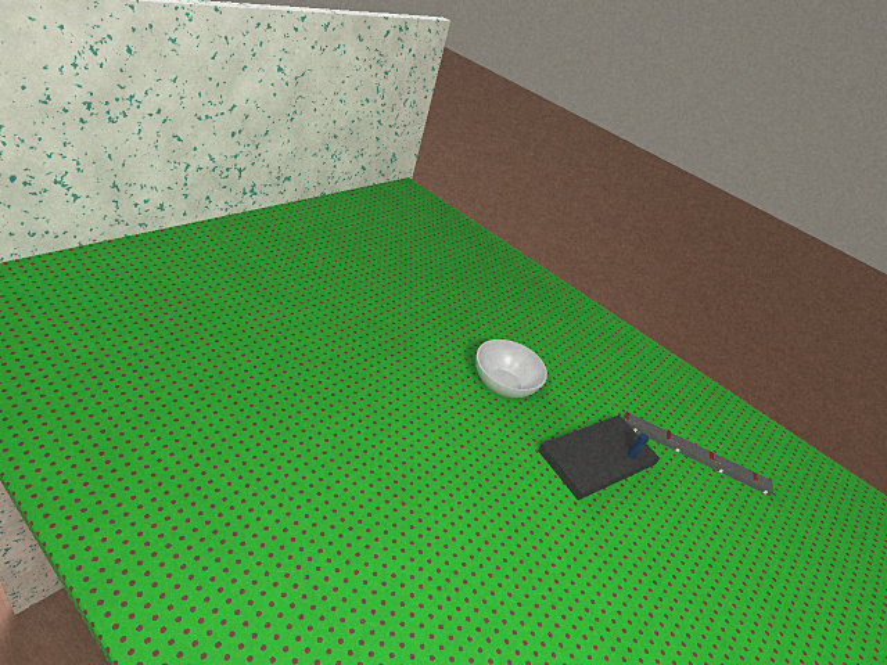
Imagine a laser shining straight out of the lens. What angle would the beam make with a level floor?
37°.
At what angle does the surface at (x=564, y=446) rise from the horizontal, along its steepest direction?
0°.
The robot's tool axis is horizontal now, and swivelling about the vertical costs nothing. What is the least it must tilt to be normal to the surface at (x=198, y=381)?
90°.
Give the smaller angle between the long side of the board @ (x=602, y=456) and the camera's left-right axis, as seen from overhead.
32°.
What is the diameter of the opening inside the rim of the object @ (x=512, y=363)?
10.0 centimeters.
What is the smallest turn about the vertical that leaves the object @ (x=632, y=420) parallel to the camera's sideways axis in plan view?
23°.
